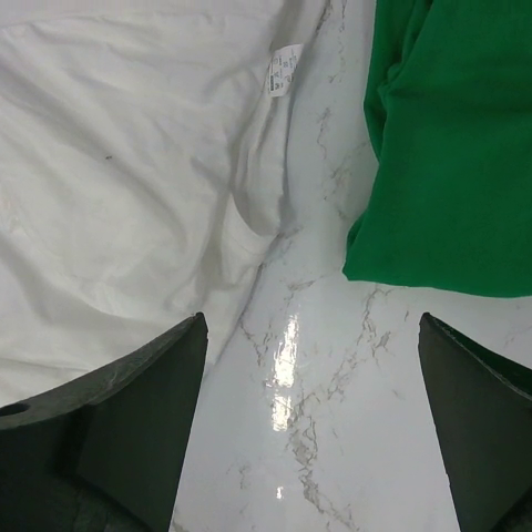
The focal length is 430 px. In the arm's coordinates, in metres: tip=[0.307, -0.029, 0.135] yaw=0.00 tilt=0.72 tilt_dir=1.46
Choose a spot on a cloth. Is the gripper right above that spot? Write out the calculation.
Cloth: at (123, 119)
Going straight down, the gripper lands at: (294, 271)
Gap right in the image ≈ -0.093 m
Gap up in the image ≈ 0.088 m
Image right, in the arm's axes = (cos(yaw), sin(yaw)) = (cos(0.00), sin(0.00)) = (1.000, 0.000)
Image up, in the arm's axes = (-sin(yaw), cos(yaw)) = (0.000, 1.000)
Move = gap right * image right + gap up * image up = -0.093 * (1.000, 0.000) + 0.088 * (0.000, 1.000) = (-0.093, 0.088) m
Target = tip + move = (0.307, -0.029) + (-0.093, 0.088) = (0.214, 0.059) m
Length of the move = sqrt((-0.093)^2 + 0.088^2) = 0.128 m
Lined up (within 0.02 m)? 0.128 >= 0.02, so no
